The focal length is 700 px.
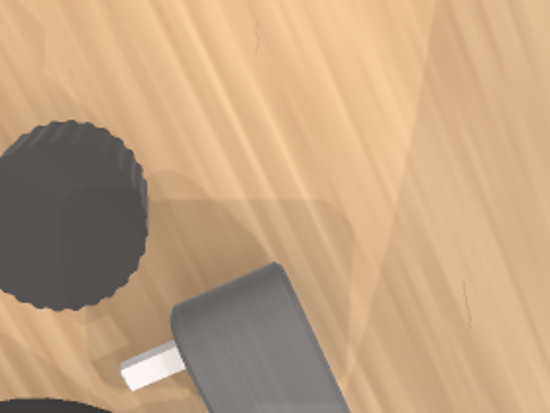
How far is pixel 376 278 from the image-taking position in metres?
0.186

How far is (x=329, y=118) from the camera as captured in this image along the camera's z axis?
17.2 cm

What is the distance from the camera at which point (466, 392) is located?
0.200 metres

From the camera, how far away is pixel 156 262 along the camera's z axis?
0.575 feet
